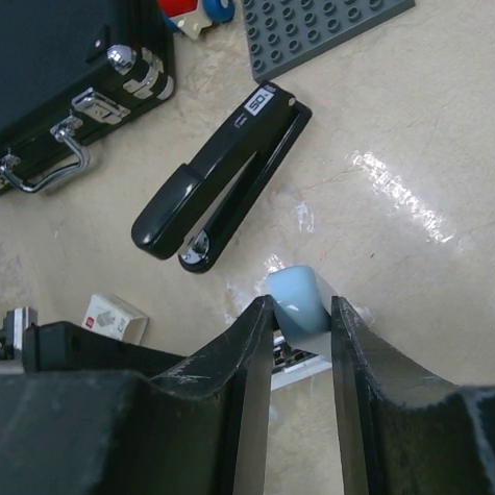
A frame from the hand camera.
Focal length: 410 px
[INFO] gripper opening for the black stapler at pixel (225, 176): 5.4 centimetres
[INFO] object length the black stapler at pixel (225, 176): 14.1 centimetres
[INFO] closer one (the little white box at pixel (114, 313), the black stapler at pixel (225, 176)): the black stapler
